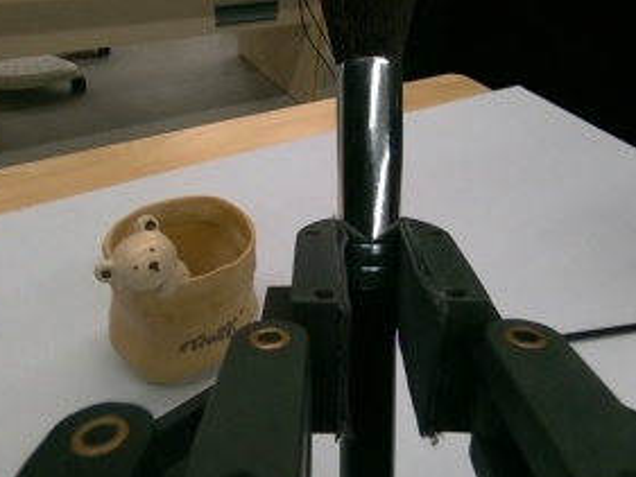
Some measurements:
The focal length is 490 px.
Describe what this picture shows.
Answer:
A black robotic gripper holds a brush upright over a white-covered table, with a tan pot decorated with a small bear beside it.
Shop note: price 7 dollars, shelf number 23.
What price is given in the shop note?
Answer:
7 dollars
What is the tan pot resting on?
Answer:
The tan pot is on the white surface covering the table.
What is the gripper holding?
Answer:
A brush with a silver ferrule
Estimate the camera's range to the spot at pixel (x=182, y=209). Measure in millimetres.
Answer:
The camera is separated from the spot at pixel (x=182, y=209) by 280 mm.
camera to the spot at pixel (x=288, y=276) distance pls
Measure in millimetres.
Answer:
From where the picture was taken, the spot at pixel (x=288, y=276) is about 348 mm away.
